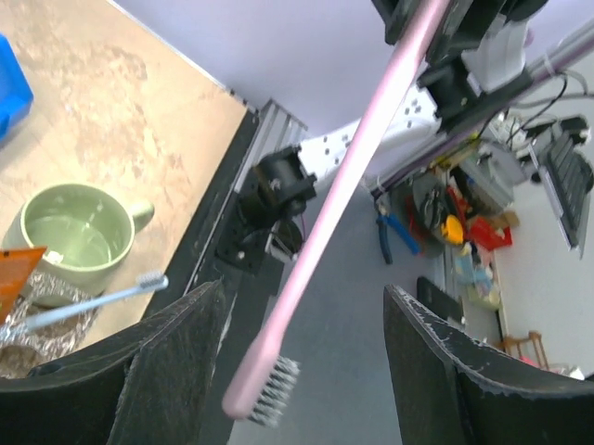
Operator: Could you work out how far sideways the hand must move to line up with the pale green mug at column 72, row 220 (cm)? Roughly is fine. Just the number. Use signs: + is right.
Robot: -26
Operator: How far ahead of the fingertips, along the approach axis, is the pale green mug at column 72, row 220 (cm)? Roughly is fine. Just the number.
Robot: 21
